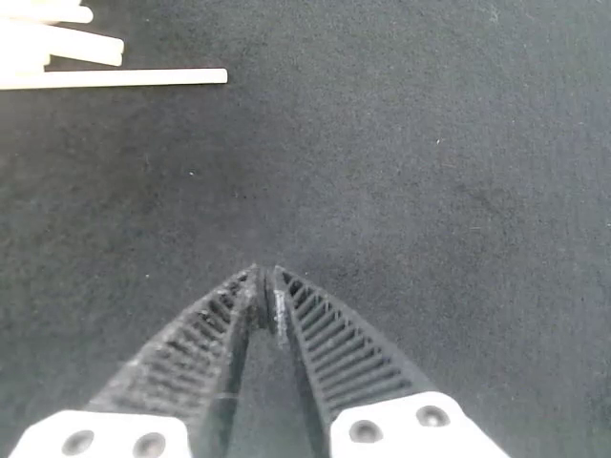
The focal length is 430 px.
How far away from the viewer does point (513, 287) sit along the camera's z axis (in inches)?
7.66

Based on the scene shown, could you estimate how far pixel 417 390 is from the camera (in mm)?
88

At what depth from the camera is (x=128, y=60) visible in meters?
0.178

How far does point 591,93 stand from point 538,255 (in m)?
0.103

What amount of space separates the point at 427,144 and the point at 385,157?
0.076 feet

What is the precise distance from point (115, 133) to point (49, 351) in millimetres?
83

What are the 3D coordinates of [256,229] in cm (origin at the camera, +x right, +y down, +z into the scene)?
(-1.8, 0.2, 17.3)

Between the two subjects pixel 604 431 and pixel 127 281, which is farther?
pixel 604 431

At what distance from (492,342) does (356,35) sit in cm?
15.3

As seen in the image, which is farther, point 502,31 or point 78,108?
point 502,31

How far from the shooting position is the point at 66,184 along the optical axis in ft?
0.526

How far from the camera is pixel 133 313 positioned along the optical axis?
15.5 cm

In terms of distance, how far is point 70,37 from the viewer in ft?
0.554

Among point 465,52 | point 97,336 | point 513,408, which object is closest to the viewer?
point 97,336

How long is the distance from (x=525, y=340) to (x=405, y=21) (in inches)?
6.33

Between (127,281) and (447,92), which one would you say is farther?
(447,92)

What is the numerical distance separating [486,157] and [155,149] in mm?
151

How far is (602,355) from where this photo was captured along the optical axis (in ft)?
0.647

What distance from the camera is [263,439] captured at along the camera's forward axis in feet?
0.508

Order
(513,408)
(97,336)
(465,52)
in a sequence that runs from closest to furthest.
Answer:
(97,336) → (513,408) → (465,52)

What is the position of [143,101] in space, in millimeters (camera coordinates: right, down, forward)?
(-63, -49, 175)

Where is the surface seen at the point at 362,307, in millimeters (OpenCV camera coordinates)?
(25, 34, 176)

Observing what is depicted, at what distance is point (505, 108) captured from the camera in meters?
0.219
